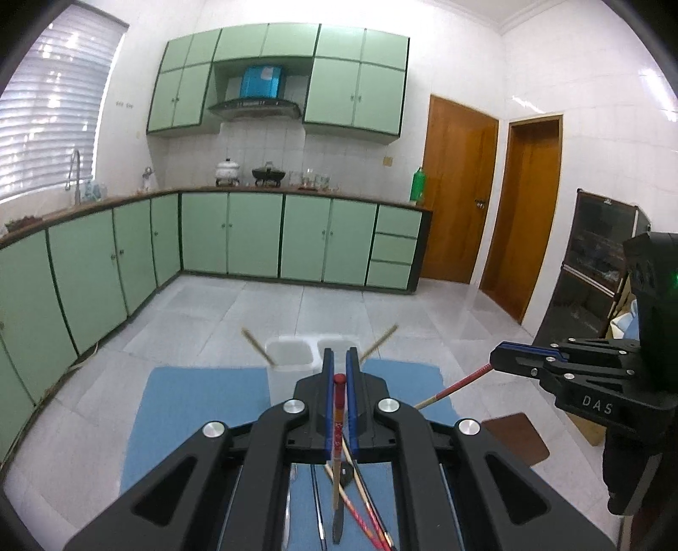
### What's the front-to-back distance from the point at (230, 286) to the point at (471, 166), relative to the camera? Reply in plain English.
My estimate is 0.32 m.

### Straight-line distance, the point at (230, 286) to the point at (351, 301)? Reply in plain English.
About 1.00 m apart.

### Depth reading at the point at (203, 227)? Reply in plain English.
Roughly 1.95 m.

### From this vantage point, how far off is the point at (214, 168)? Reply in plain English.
2.21 m from the camera.

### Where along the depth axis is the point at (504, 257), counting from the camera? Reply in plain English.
It's about 2.48 m away.

